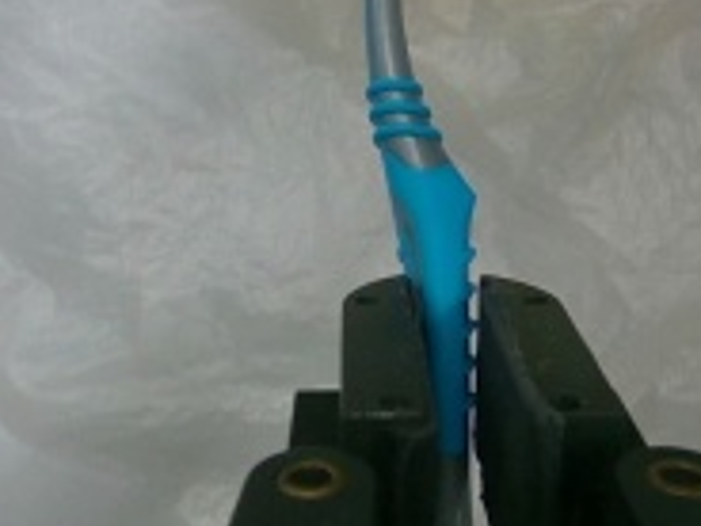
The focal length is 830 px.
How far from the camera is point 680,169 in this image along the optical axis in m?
0.207

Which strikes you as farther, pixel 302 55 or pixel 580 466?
pixel 302 55

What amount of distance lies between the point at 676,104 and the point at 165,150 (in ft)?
0.437

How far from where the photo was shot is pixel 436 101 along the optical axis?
21.7 centimetres

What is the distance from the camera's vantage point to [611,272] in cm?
19.7

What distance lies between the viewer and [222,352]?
0.625 feet

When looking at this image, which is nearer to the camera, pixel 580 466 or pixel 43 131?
pixel 580 466

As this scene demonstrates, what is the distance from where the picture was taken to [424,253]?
0.293 feet

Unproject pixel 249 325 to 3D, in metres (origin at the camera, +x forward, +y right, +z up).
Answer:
(0.193, -0.023, -0.015)

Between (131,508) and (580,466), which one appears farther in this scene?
(131,508)

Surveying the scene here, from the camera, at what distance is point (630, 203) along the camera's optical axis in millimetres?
204

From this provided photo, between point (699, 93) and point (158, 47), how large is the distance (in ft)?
0.476

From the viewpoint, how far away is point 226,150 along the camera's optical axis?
0.212 metres

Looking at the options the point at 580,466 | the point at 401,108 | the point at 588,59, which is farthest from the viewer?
the point at 588,59

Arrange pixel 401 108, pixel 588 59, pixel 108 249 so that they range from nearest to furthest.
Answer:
1. pixel 401 108
2. pixel 108 249
3. pixel 588 59

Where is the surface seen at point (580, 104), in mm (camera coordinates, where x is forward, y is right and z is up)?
(216, 61, 41)

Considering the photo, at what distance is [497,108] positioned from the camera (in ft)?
0.708

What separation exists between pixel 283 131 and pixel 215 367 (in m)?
0.064

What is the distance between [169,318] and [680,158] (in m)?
0.133

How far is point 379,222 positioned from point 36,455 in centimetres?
9.5

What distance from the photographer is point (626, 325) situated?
191mm

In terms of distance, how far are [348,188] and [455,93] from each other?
0.040m

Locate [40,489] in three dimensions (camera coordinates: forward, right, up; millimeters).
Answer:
(180, -67, -49)
